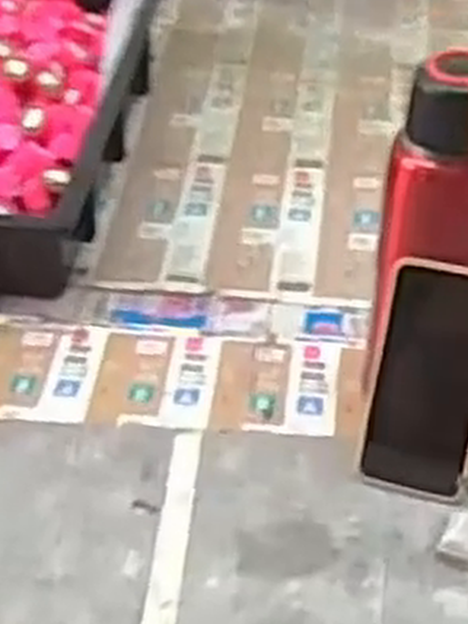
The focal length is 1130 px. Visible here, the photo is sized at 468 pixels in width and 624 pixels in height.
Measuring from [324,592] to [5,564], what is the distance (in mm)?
216

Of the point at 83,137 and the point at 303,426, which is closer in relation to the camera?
the point at 303,426

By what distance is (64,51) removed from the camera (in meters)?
1.11

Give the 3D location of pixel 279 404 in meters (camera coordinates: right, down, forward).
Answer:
(0.034, 0.071, 0.867)

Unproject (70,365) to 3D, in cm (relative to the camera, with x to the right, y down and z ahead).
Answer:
(-13.0, 4.2, 89.8)

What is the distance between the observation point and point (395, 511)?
30.59 inches

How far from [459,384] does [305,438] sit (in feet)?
0.42

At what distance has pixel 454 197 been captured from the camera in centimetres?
74.5

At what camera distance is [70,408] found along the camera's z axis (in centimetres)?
85.8

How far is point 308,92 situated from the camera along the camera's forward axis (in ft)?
3.98

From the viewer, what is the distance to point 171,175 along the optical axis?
3.606 ft

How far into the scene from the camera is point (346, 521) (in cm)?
77.1

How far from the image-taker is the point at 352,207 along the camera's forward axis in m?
1.06

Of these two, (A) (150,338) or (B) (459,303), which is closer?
(B) (459,303)

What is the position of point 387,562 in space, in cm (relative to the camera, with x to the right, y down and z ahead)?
(10.1, 16.4, 74.0)

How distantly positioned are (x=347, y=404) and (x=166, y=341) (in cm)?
15.8

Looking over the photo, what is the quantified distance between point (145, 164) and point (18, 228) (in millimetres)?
220

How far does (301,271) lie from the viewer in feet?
3.25

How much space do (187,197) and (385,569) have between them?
1.491 feet

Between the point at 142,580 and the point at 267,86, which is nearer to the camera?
the point at 142,580

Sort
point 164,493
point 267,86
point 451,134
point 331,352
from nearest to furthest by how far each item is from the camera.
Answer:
point 451,134
point 164,493
point 331,352
point 267,86

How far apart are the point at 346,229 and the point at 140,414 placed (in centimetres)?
28.8

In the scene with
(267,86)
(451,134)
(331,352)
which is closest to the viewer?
(451,134)
